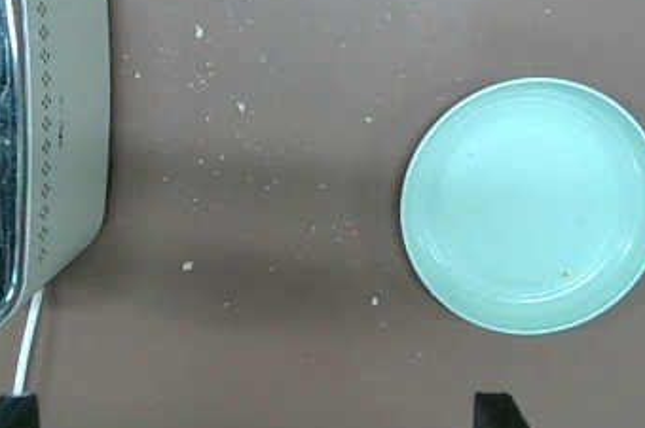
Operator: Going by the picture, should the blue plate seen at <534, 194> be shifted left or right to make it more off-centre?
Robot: right
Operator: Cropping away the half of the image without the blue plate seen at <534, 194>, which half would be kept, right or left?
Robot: right
